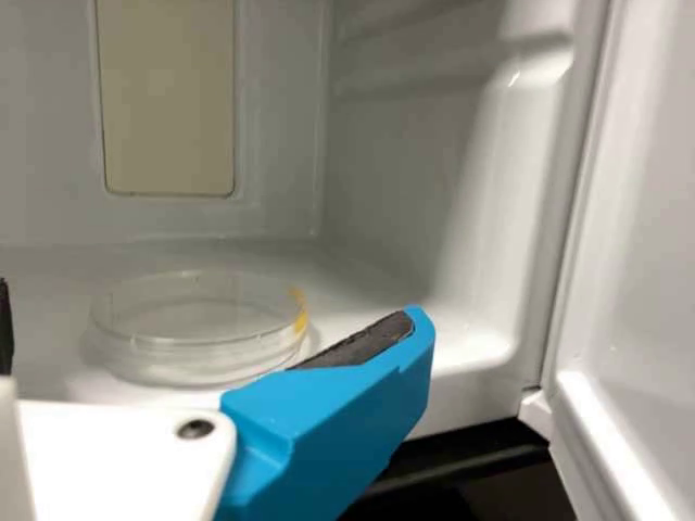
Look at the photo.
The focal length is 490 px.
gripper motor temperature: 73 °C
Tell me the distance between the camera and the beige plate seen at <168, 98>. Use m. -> 0.392 meters
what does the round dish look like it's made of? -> clear plastic or glass
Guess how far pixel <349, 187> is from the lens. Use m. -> 0.403 meters
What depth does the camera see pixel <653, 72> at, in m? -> 0.169 meters
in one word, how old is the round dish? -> unknown
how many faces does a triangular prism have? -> five faces
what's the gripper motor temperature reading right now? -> 73 °C
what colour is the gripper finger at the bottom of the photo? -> it's bright blue with a dark pad on it.
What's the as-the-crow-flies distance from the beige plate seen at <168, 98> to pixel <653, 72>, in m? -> 0.339 meters
